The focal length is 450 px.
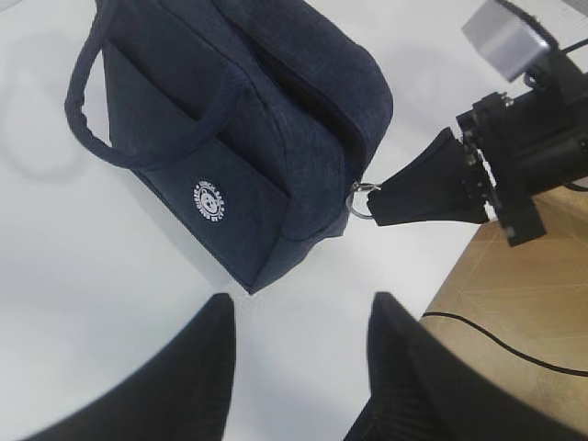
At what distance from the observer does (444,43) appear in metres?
0.603

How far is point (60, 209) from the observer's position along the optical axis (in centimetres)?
42.2

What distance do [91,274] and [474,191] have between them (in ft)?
1.067

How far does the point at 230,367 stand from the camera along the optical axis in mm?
109

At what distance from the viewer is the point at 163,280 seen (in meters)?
0.411

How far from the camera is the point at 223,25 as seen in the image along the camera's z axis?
0.238 meters

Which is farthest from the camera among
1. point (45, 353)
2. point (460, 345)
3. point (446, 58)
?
point (460, 345)

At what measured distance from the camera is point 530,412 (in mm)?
70

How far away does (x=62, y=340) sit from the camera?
1.236 ft

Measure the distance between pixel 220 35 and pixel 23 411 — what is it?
321mm

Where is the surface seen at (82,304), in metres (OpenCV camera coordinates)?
(-0.182, 0.085, 0.391)

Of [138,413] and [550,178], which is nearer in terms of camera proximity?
[138,413]

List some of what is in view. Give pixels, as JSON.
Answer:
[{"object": "black cable", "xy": [514, 350]}]

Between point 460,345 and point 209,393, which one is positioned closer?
point 209,393

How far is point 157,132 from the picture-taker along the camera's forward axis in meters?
0.315

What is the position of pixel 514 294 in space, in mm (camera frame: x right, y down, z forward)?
(589, 238, 1221)

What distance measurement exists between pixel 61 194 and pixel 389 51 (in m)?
0.417

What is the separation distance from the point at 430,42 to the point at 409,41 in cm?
3.0
